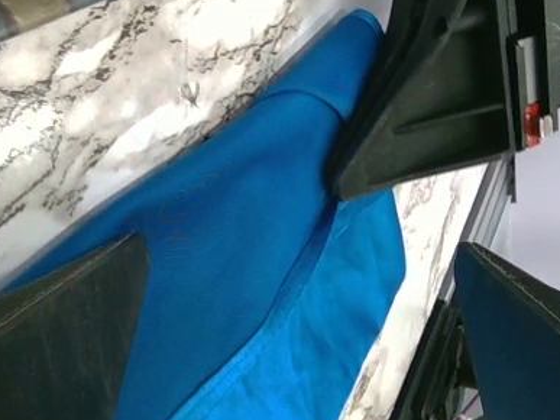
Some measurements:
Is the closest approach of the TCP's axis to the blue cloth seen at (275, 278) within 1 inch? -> no
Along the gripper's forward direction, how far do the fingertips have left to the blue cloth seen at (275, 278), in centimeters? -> 2.5 centimeters
